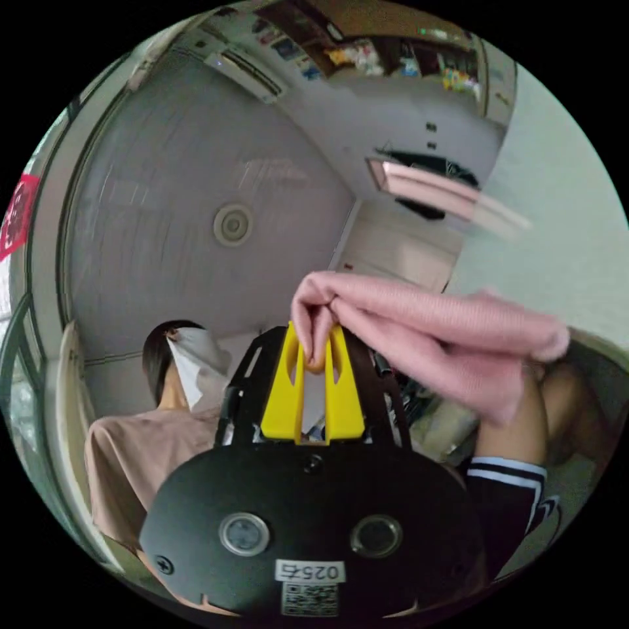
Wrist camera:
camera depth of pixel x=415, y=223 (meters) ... 2.93
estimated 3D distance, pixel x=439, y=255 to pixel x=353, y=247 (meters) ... 1.74
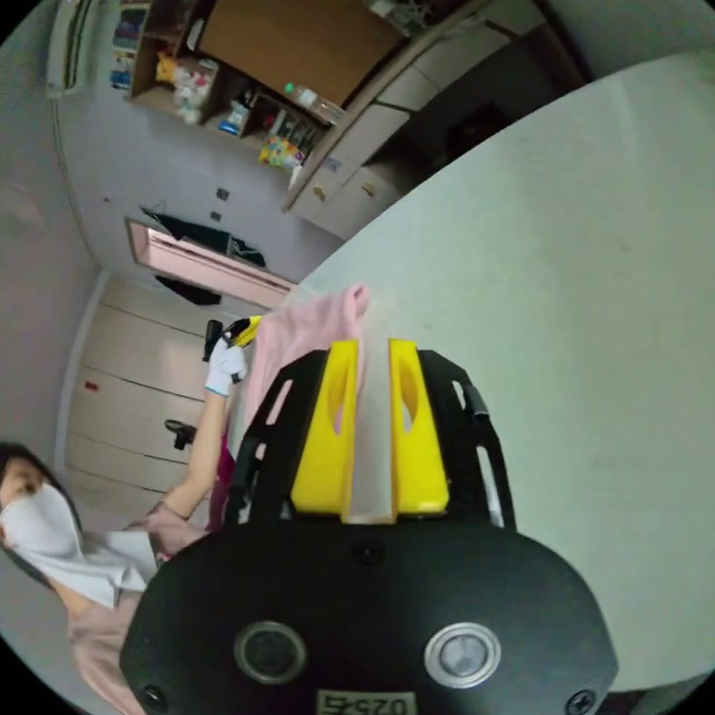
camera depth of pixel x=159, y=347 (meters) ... 3.08
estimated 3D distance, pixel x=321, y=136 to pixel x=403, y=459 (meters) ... 1.53
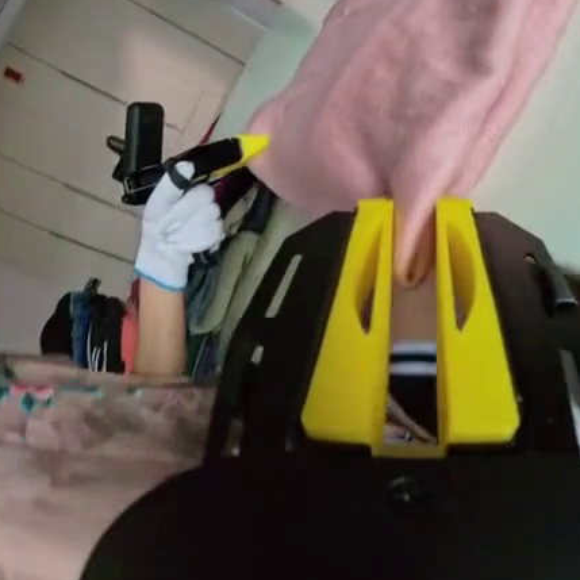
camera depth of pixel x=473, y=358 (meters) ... 0.07
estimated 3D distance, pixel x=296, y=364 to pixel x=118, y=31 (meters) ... 3.93
